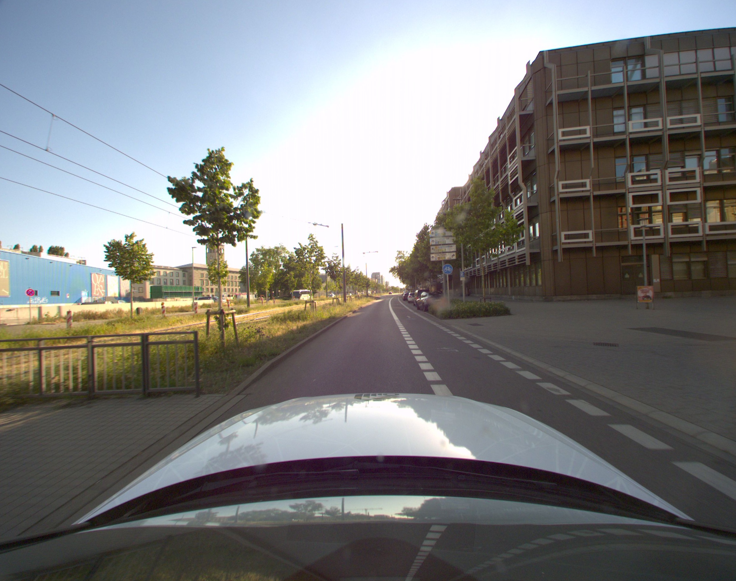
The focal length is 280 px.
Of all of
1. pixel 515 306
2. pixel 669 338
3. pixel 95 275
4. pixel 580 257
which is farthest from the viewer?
pixel 95 275

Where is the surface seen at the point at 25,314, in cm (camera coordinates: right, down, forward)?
(-3282, 238, 2599)

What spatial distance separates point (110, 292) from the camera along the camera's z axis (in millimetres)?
56732

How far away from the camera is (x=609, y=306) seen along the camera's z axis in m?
16.9

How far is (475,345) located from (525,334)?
2.63m

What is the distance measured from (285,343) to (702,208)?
32.6 meters

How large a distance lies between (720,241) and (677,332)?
908 inches

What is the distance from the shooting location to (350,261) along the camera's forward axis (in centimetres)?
3853

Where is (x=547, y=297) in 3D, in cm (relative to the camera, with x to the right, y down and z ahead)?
(1480, 74, 2331)

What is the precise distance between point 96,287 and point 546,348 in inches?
2862

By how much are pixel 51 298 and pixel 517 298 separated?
6469 centimetres

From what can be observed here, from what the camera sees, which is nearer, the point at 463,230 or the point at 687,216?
the point at 463,230

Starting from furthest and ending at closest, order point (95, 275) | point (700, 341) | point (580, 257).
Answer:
point (95, 275), point (580, 257), point (700, 341)

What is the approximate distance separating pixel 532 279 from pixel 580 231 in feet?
18.9

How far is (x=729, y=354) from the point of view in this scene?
5.51 meters

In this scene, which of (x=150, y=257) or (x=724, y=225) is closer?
(x=150, y=257)

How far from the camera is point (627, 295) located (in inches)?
873

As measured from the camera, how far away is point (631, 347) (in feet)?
21.3

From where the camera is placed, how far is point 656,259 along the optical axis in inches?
863

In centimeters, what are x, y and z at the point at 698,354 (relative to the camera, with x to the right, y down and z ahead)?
(673, 134, 569)

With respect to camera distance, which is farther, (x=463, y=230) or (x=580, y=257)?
(x=580, y=257)

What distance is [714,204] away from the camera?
21844mm

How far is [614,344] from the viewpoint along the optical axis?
23.2 feet
